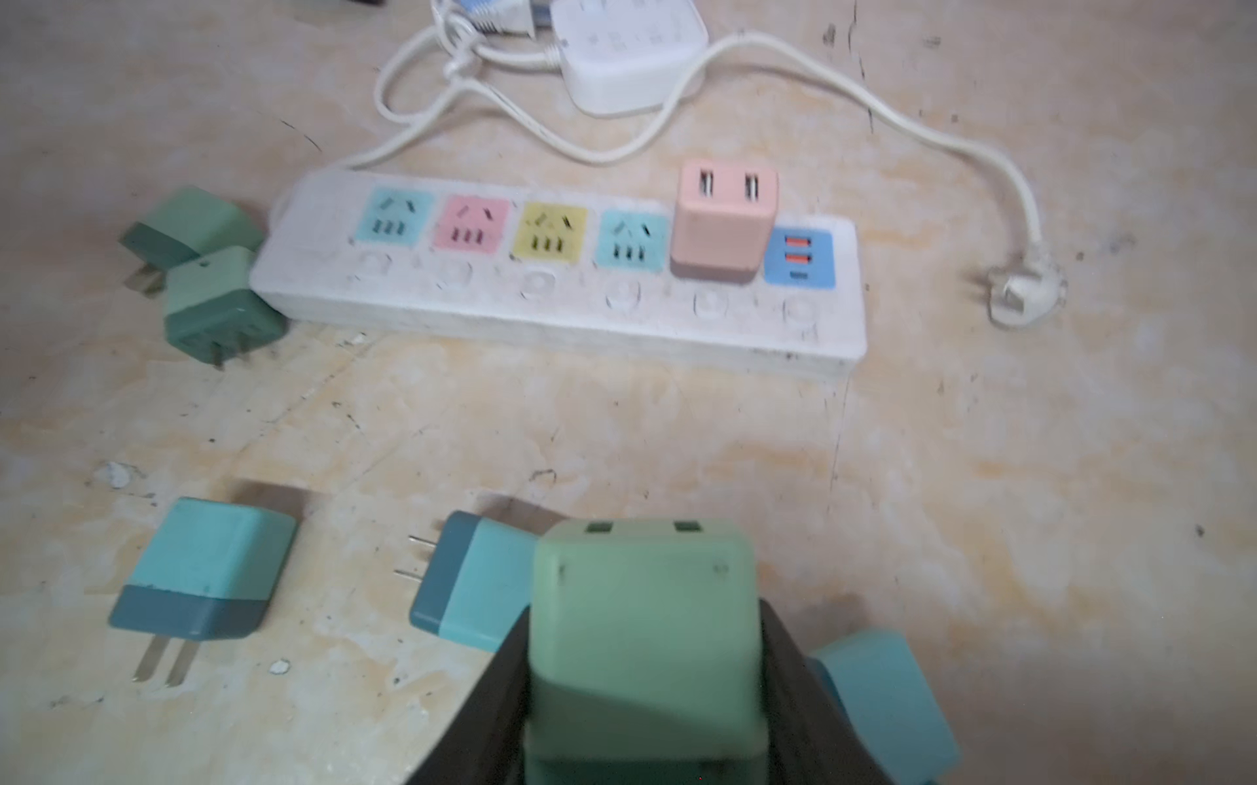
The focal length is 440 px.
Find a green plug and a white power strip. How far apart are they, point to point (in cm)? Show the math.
Green plug: at (220, 320), depth ≈ 21.5 cm
White power strip: at (442, 257), depth ≈ 22.1 cm
Offset across the image ≈ 11.1 cm
Depth offset = 22.1 - 21.5 = 0.6 cm
Distance = sqrt(offset across the image^2 + depth offset^2) = sqrt(11.1^2 + 0.6^2) = 11.1 cm
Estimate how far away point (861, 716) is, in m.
0.147
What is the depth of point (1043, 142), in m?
0.290
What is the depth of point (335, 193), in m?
0.237
